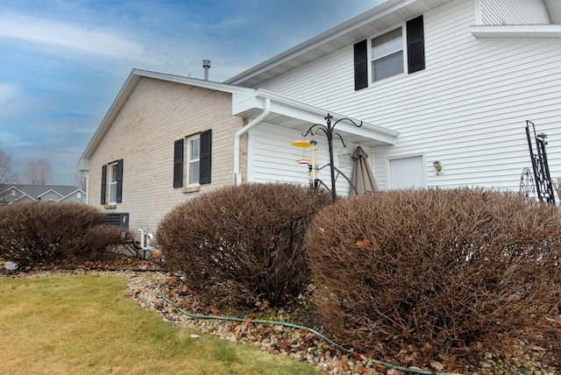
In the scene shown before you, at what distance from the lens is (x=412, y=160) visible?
26.0 feet

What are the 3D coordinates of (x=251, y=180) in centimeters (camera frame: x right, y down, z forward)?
(-52, -13, 601)

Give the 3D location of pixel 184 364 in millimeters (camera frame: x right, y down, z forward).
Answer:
(-779, 1434, 2730)

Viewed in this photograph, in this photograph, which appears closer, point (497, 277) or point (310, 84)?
point (497, 277)

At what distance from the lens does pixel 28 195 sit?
124 feet

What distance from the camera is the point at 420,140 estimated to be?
7738 millimetres

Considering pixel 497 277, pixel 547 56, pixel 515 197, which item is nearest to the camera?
pixel 497 277

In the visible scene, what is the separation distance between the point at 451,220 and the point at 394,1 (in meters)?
7.05

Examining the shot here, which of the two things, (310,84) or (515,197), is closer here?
(515,197)

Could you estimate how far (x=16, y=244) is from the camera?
22.0 ft

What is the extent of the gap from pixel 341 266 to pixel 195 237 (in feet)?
6.12

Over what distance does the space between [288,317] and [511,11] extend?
9174 millimetres

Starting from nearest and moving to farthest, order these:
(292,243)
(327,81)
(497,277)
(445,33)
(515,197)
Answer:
(497,277), (515,197), (292,243), (445,33), (327,81)

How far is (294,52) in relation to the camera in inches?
376

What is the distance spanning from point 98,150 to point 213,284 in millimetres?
9793

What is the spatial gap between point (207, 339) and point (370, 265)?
1.81 m

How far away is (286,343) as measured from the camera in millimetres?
3064

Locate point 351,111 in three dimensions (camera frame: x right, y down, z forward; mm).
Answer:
(1895, -2012, 8922)

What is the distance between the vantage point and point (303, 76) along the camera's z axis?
1009 cm

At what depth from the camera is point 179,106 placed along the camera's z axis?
25.7ft

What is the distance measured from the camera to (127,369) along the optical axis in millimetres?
2648

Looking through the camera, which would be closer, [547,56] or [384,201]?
[384,201]

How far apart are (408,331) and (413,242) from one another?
2.10ft
